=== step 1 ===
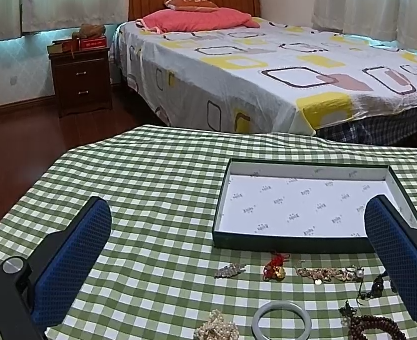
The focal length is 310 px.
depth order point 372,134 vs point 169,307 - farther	point 372,134
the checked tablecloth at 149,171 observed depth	63.1 cm
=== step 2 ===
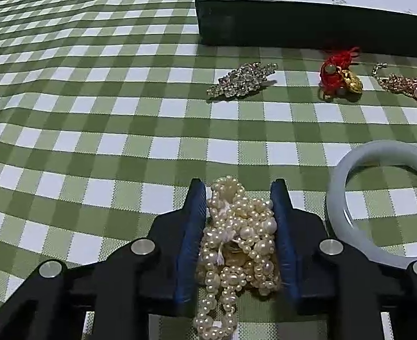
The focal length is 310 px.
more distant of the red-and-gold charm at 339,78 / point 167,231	the red-and-gold charm at 339,78
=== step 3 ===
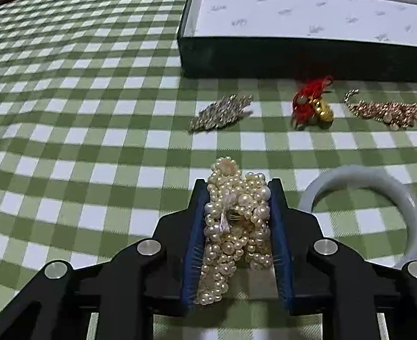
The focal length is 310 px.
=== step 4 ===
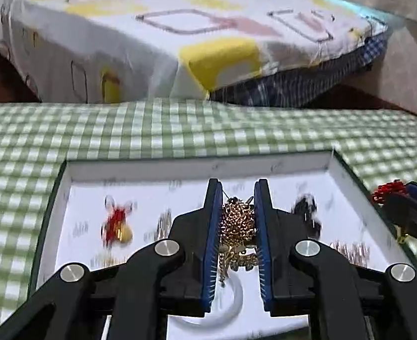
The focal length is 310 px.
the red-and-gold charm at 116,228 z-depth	29.6 cm
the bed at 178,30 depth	63.8 cm
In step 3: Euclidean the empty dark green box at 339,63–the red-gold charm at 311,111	5.4 cm
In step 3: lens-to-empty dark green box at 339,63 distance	20.3 cm
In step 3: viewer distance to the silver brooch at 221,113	19.3 cm
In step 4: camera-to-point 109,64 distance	64.8 cm
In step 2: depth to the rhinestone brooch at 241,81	17.3 cm
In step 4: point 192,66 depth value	52.3 cm
